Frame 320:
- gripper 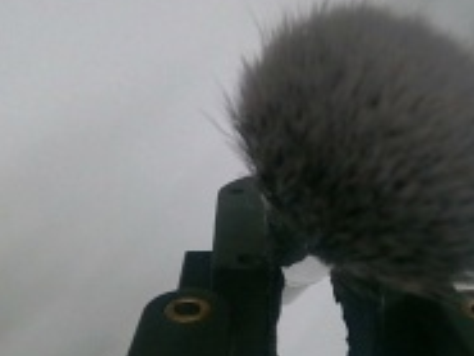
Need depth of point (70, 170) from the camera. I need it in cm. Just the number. 25.4
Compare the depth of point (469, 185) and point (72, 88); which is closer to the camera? point (469, 185)
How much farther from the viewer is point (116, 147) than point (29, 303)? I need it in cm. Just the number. 4.3
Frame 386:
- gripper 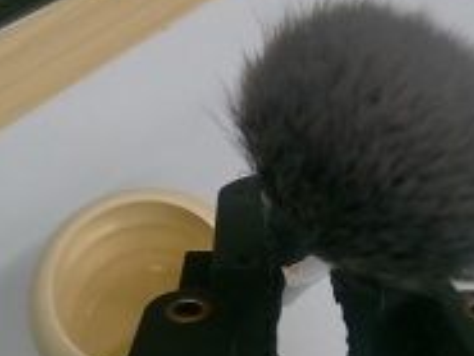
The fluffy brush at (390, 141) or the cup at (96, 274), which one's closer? fluffy brush
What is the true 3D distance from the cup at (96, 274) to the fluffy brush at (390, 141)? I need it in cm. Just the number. 23.2
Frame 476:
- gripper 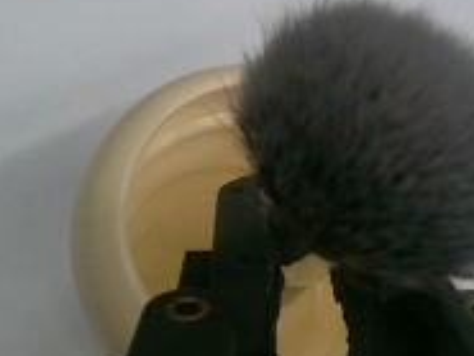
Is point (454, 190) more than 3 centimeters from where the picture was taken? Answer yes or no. Yes.
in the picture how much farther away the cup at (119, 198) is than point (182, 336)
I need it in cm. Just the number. 6.9
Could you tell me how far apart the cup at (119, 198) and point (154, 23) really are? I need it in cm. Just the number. 16.3
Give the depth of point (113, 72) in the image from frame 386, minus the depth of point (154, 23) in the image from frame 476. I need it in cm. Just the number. 14.7
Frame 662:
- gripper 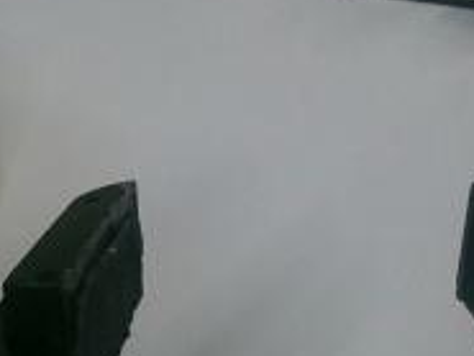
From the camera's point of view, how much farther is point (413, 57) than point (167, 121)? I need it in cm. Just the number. 6.4
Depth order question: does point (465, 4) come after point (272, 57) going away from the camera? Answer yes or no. Yes.
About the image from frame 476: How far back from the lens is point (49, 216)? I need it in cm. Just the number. 23.3
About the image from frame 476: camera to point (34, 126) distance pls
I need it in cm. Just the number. 24.6
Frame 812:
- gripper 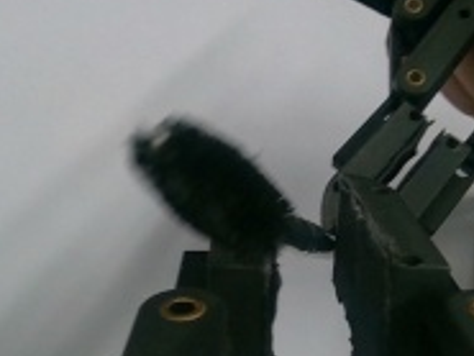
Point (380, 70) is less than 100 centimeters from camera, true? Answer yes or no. Yes.
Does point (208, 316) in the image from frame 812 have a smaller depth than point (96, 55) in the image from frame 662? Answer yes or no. Yes.
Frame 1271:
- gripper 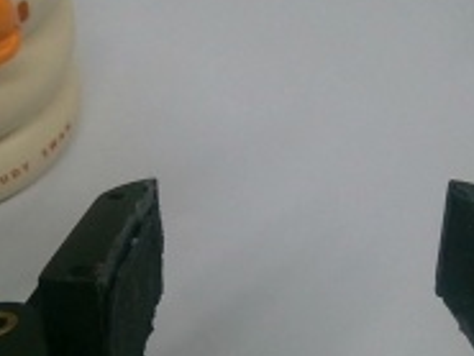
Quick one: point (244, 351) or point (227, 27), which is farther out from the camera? point (227, 27)
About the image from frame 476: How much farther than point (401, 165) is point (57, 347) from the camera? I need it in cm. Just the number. 14.6
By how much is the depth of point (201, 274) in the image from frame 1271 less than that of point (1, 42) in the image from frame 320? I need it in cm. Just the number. 7.2
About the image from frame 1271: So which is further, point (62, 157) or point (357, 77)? point (357, 77)
